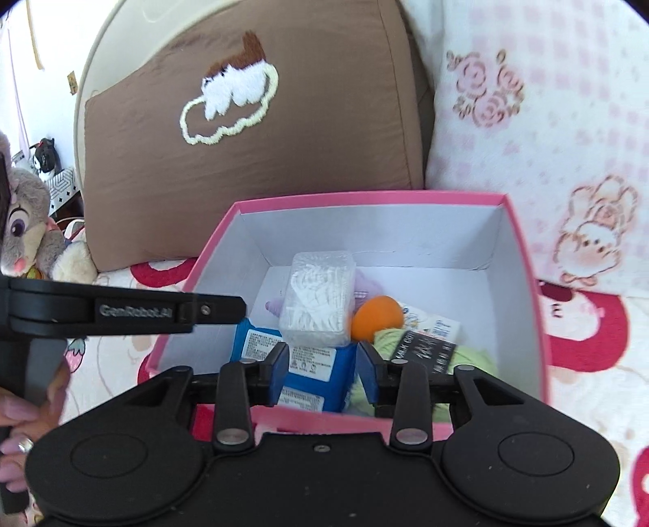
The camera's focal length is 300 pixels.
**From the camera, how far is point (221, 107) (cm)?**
Approximately 28.1 cm.

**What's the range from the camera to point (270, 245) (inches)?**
It's roughly 13.7 in from the lens.

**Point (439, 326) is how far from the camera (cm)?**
25.6 cm, roughly.

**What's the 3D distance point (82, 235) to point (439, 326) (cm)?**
My estimate is 82.9 cm.

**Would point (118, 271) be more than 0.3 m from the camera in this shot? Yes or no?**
Yes.

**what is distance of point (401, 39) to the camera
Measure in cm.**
I'd say 22.3 cm.

